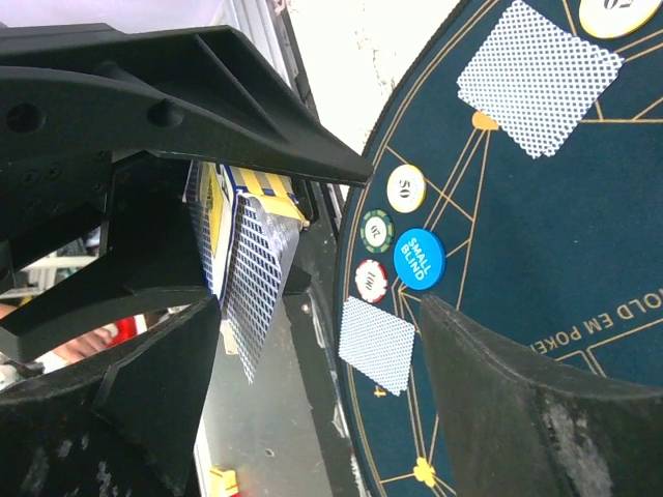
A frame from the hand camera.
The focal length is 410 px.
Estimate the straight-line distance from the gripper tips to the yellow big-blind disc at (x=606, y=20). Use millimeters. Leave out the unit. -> 231
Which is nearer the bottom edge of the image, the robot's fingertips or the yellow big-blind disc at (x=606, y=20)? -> the robot's fingertips
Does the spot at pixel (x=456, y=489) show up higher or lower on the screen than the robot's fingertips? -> lower
